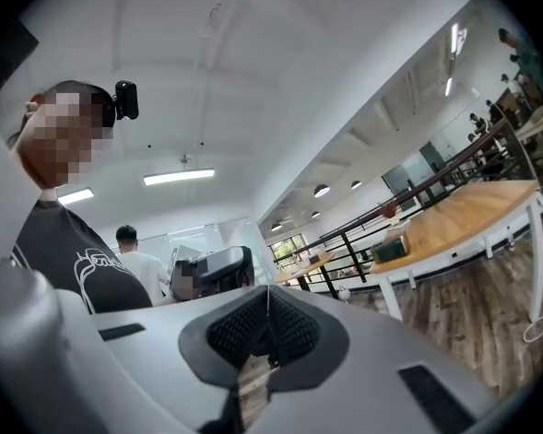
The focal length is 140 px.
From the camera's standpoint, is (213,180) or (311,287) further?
(213,180)

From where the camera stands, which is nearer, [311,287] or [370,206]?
[311,287]

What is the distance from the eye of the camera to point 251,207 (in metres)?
4.121

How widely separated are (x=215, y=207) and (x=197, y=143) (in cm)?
169.7

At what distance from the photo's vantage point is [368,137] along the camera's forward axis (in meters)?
4.778

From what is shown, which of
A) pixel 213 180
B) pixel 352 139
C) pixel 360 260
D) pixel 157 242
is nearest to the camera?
pixel 360 260

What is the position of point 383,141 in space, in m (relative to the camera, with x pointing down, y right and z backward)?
(-3.586, 5.382, -5.130)

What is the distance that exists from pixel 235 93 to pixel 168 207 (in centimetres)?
304.8

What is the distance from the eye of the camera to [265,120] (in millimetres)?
2830

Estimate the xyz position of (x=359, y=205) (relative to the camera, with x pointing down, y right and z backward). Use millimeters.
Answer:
(-652, 4772, -6890)

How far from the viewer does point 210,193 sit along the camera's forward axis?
12.203ft

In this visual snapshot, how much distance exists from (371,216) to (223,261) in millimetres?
2060

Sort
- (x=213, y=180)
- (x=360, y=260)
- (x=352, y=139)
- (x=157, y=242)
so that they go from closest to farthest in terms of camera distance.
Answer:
1. (x=360, y=260)
2. (x=157, y=242)
3. (x=213, y=180)
4. (x=352, y=139)

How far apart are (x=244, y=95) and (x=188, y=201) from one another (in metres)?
2.855

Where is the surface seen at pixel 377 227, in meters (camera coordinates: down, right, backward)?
(0.504, 5.325, -6.050)

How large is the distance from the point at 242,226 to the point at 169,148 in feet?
8.613

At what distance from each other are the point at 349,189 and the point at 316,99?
6.335 m

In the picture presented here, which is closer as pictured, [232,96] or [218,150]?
[232,96]

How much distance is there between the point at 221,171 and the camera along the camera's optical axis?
355.7cm

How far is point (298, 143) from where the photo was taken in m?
2.403

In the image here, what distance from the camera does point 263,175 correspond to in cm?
345.2

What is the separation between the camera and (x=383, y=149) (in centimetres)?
538.2

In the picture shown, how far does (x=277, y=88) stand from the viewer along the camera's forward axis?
2.226 meters
